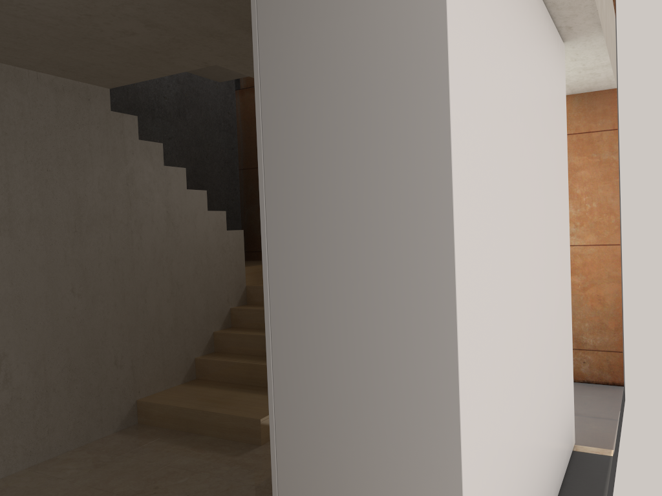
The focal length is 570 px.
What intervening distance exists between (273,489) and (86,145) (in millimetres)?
3071

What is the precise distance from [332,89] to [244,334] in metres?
3.63

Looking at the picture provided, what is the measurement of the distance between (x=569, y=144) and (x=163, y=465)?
411 cm

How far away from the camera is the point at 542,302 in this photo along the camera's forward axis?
2.60m

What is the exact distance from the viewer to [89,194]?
13.1 ft

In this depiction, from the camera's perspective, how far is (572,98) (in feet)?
16.3

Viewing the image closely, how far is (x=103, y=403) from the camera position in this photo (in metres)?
4.07

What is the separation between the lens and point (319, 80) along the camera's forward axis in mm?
1619

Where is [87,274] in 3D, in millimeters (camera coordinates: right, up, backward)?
(-1690, -186, -3980)

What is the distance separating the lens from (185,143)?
19.6ft

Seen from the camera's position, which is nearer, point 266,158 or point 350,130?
point 350,130

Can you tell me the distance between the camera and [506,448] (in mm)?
1918

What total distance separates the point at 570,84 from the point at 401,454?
3998 millimetres

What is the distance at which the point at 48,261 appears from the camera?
372 centimetres

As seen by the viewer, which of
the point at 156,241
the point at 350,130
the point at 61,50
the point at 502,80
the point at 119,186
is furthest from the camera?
the point at 156,241

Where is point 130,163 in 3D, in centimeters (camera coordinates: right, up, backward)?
(-152, 64, -433)

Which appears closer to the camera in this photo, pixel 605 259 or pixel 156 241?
pixel 156 241

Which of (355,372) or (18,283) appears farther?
(18,283)

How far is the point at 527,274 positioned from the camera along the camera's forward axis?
7.58ft

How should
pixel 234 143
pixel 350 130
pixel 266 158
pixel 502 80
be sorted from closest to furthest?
pixel 350 130 < pixel 266 158 < pixel 502 80 < pixel 234 143

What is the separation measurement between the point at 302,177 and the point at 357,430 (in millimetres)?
737

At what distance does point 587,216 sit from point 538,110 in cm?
268

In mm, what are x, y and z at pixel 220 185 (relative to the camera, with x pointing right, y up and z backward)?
(-1249, 703, -6456)
